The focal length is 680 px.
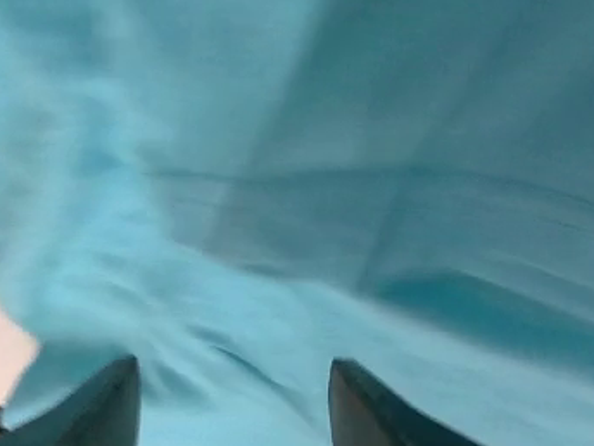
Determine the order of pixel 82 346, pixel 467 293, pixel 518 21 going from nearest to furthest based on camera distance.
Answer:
pixel 518 21, pixel 467 293, pixel 82 346

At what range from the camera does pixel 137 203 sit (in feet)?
0.669

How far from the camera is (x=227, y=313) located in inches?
8.74

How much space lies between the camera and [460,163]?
0.157 meters

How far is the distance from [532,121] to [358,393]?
69 mm

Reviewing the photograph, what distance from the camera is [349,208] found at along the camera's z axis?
0.576 ft

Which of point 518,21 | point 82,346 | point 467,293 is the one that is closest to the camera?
point 518,21

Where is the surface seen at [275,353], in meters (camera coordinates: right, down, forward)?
(-0.008, 0.043, 0.224)

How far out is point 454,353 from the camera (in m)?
0.193

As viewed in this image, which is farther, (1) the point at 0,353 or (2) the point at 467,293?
(1) the point at 0,353

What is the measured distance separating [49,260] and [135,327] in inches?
1.61

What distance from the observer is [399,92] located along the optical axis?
0.152m

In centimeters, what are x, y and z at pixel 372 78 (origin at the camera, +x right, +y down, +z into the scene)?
(1.6, -3.2, 15.2)

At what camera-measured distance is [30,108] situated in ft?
0.638

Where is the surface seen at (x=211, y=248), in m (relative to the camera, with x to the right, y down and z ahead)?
(-0.027, 0.007, 0.206)

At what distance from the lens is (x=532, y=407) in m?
0.194

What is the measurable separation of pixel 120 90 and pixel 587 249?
0.123 meters

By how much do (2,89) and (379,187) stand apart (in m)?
0.115

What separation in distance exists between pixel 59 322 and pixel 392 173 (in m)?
0.159

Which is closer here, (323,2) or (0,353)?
(323,2)

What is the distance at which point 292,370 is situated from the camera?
226 mm

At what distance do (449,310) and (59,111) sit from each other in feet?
0.407
